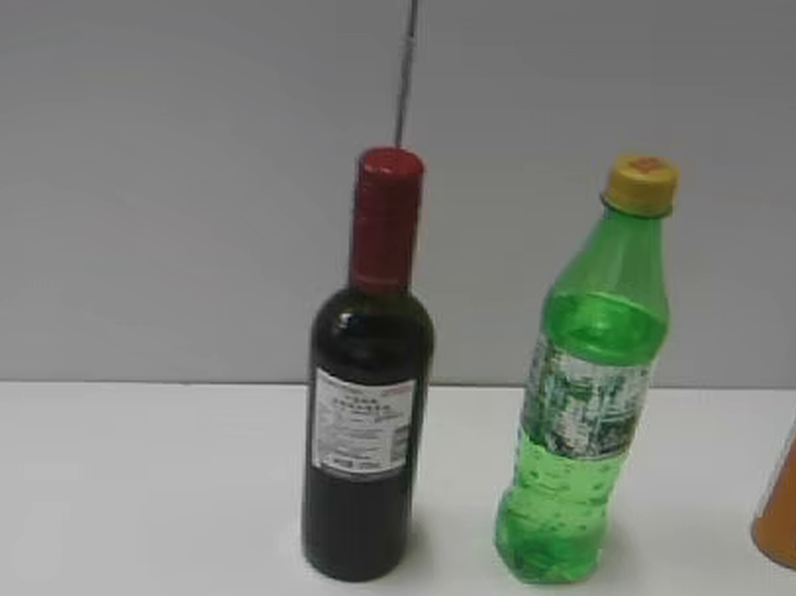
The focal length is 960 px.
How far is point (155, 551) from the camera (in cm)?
51.9
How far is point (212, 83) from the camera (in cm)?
53.3
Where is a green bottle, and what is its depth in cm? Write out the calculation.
Position in the image: (606, 308)
Endpoints: (536, 352), (646, 386)
Size in the image = sqrt((646 - 536)**2 + (386 - 352)**2) = 115 px
True size ~ 5.5 cm
Distance = focal length * true size / size in the image = 960 * 5.5 / 115 = 45.9 cm
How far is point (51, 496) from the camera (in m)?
0.542
